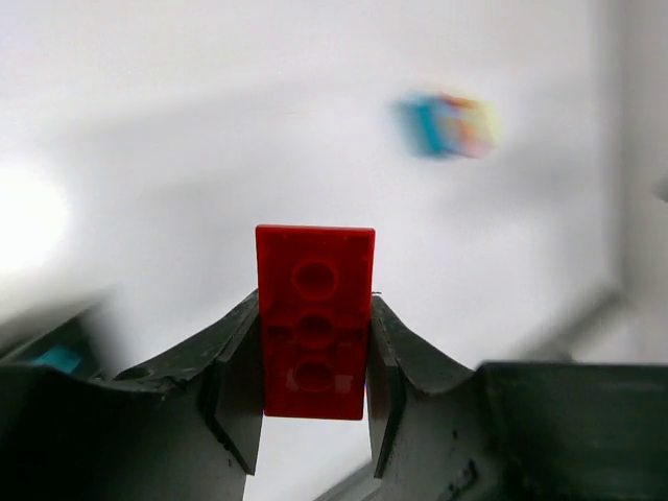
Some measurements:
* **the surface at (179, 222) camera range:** 0.325 m
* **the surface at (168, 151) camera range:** 0.315 m
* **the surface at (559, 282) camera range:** 0.619 m
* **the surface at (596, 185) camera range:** 0.639 m
